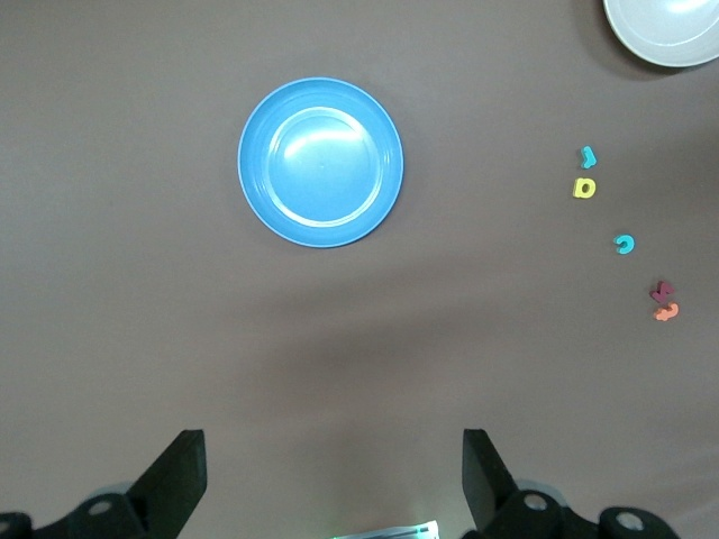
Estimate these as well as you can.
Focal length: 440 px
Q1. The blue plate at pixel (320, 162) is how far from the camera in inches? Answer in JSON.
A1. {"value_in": 21.1}

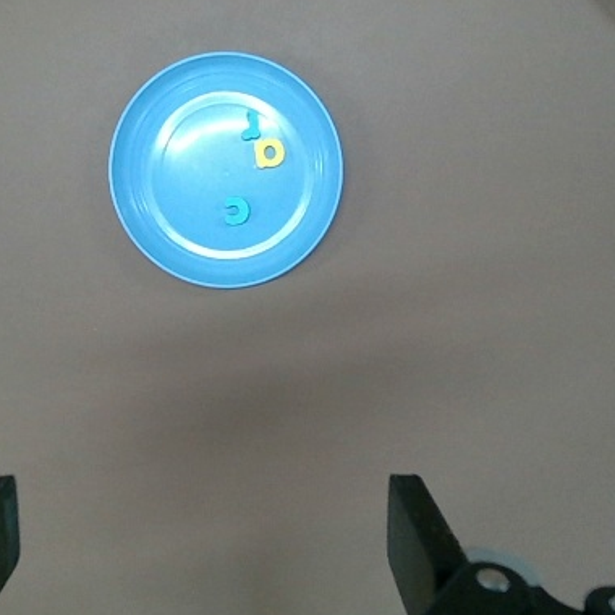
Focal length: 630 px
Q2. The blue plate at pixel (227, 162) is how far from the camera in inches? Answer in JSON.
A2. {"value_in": 21.5}

